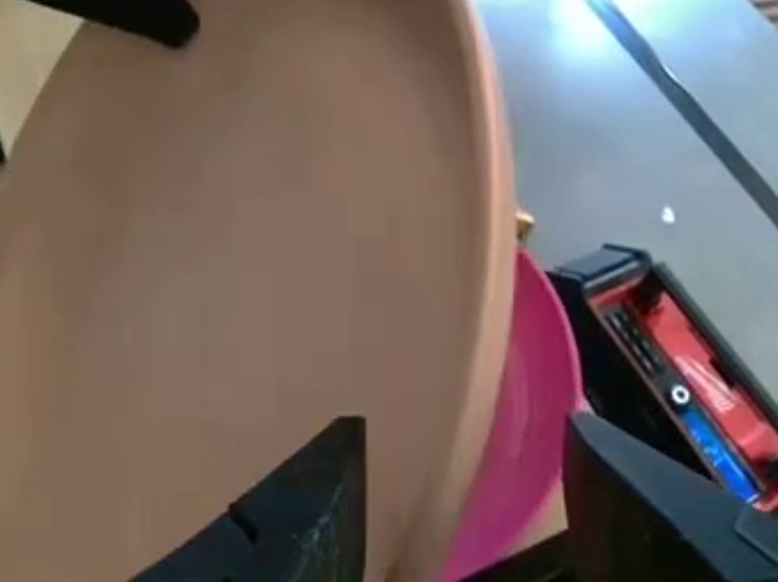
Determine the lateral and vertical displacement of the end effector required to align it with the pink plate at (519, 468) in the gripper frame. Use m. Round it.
It's 0.03 m right and 0.10 m down in the gripper's frame.
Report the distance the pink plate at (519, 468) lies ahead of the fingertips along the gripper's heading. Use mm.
I'd say 151 mm.
